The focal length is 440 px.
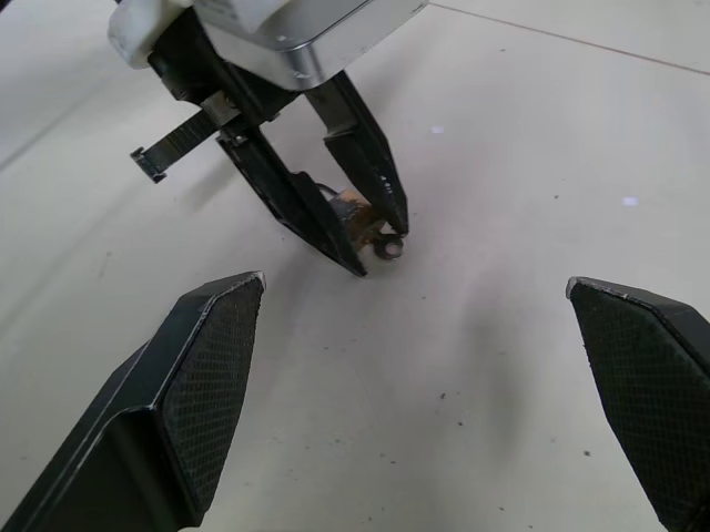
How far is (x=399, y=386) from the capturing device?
138 mm

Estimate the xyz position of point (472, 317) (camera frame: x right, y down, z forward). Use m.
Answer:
(0.041, 0.018, 0.150)

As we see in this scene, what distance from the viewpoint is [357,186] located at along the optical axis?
16.1 centimetres

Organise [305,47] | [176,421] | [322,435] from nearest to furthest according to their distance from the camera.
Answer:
[176,421], [305,47], [322,435]

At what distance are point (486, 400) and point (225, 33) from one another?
0.119 meters

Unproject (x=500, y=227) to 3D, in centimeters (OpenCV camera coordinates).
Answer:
(5.8, -1.5, 16.9)

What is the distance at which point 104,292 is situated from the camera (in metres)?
0.179

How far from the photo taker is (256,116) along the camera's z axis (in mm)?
138

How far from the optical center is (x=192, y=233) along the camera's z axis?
0.616 ft

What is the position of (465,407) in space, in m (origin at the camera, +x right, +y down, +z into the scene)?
(0.035, 0.043, 0.132)

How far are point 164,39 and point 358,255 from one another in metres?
0.091

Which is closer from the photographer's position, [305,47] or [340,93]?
[305,47]

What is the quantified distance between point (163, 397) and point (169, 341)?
0.036 ft

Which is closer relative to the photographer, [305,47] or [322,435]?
[305,47]

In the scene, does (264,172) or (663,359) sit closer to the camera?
(663,359)

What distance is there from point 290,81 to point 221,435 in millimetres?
68

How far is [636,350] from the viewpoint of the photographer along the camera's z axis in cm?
7.5

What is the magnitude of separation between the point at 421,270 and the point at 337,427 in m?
0.063

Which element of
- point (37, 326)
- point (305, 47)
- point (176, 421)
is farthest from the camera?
point (37, 326)

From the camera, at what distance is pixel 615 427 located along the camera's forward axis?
0.081 m

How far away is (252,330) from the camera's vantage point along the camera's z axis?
0.095 metres

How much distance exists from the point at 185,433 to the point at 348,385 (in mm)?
81

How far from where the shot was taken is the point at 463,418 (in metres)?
0.130
